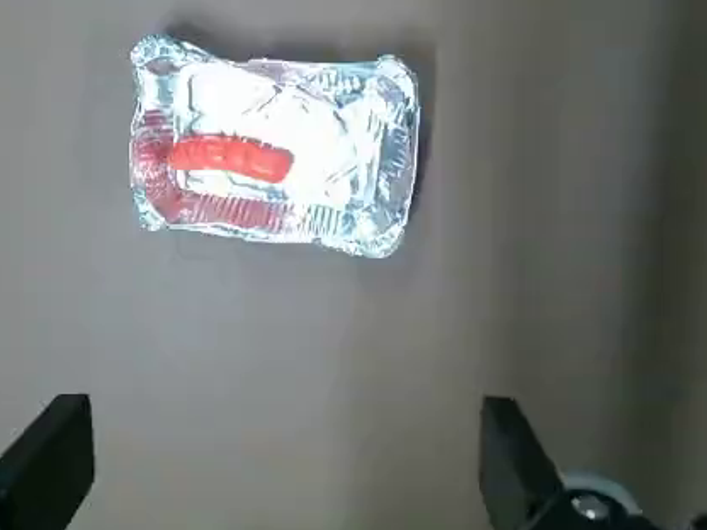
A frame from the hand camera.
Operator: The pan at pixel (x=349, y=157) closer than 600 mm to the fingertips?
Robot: Yes
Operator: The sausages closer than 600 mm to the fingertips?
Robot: Yes
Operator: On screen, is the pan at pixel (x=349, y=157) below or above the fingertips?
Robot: Above
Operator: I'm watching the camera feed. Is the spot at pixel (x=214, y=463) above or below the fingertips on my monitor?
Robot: Below
